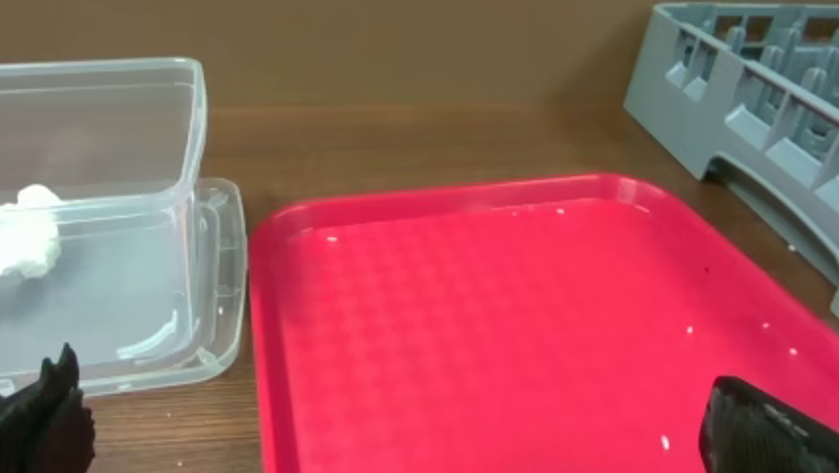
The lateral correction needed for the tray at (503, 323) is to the right.
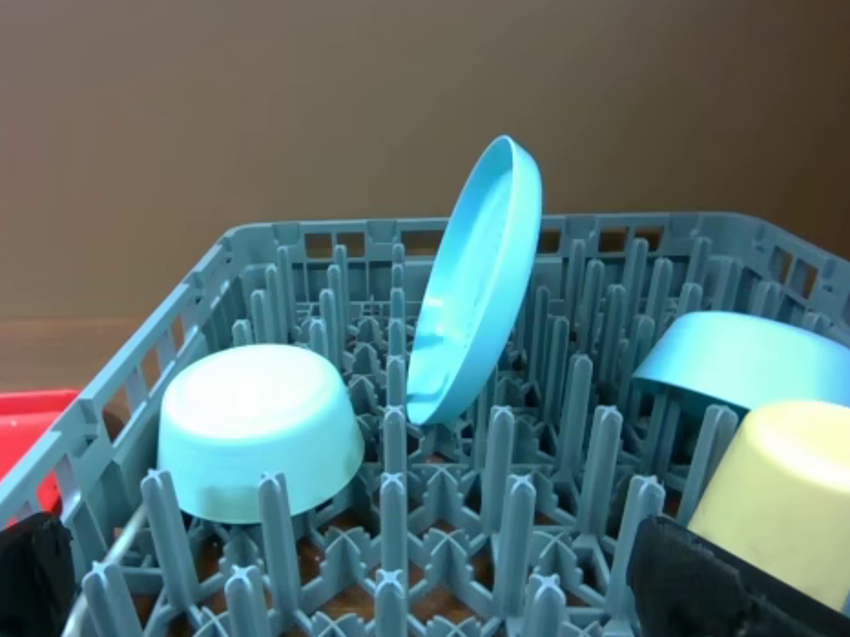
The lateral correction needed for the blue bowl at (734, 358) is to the right.
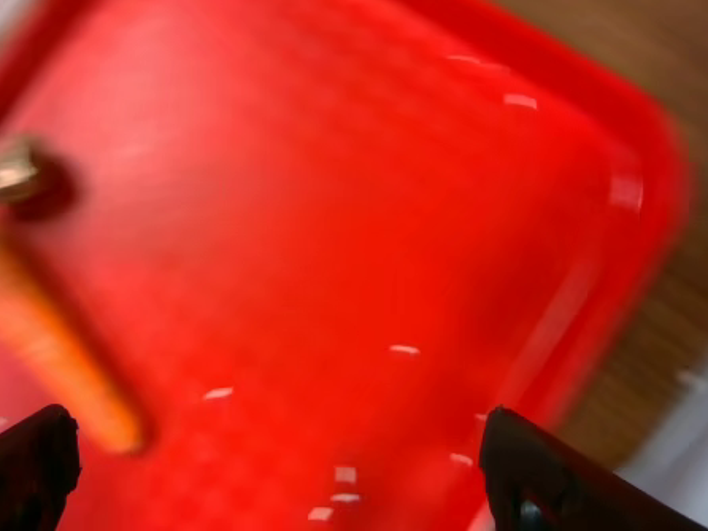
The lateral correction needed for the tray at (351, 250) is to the right.
